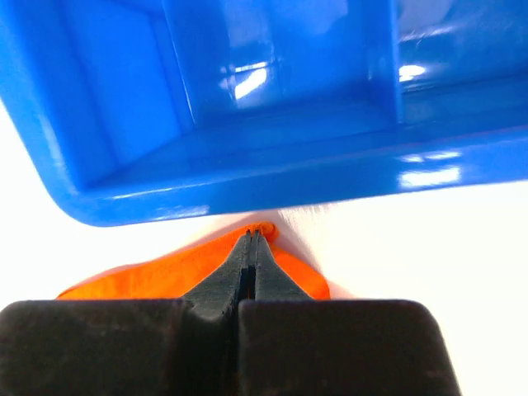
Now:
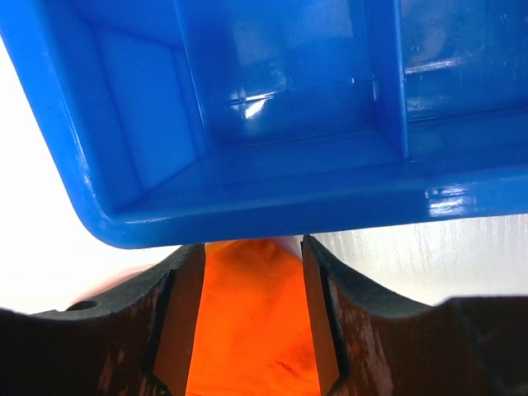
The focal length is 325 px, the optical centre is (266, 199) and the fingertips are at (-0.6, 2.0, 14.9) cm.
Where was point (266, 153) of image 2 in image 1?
[255, 127]
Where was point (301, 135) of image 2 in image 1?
[292, 109]
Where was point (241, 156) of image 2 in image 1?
[228, 131]
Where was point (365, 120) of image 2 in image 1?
[359, 91]
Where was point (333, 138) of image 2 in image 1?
[325, 110]
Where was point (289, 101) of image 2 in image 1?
[280, 73]
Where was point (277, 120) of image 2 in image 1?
[268, 92]
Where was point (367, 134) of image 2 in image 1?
[361, 102]
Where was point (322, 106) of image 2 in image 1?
[314, 77]
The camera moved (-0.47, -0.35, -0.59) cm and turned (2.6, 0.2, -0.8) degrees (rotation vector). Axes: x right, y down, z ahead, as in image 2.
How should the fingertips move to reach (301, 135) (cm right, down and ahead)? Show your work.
Match in image 1: (292, 109)
Lens distortion: small
With the camera's turn undone = (292, 109) rotated by (-2.6, -0.2, 0.8) degrees = (292, 125)
Shift in y = 125 - 135 = -10 px
Pixels from centre = 125 - 199 = -74 px
Depth = (focal length * move down - pixels from centre * move ahead) / shift = (325 * (-0.35) - (-74) * (-0.59)) / (-10) = (-113.75 - 43.66) / (-10) = -157.41 / (-10) = 15.7 cm
Right of the camera = (x - centre x) * depth / focal length = (301 - 266) * 15.7 / 325 = 1.7 cm
Down from the camera = (y - centre y) * depth / focal length = (135 - 199) * 15.7 / 325 = -3.1 cm
From the fingertips = (right, down, depth) - fingertips = (1.7, -3.1, 15.7) - (-0.6, 2.0, 14.9) = (2.3, -5.1, 0.8) cm
If I closed now, would that point be between the fingertips? no
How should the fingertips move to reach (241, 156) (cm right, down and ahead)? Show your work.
Match in image 1: (228, 131)
Lens distortion: small
With the camera's turn undone = (228, 131) rotated by (-2.6, -0.2, 0.8) degrees = (228, 146)
Shift in x = 228 - 241 = -13 px
Pixels from centre = 228 - 266 = -38 px
Depth = (focal length * move right - pixels from centre * move ahead) / shift = (325 * (-0.47) - (-38) * (-0.59)) / (-13) = (-152.75 - 22.42) / (-13) = -175.17 / (-13) = 13.5 cm
Right of the camera = (x - centre x) * depth / focal length = (241 - 266) * 13.5 / 325 = -1.0 cm
Down from the camera = (y - centre y) * depth / focal length = (156 - 199) * 13.5 / 325 = -1.8 cm
From the fingertips = (right, down, depth) - fingertips = (-1.0, -1.8, 13.5) - (-0.6, 2.0, 14.9) = (-0.4, -3.8, -1.4) cm
If I closed now, would that point be between the fingertips? no
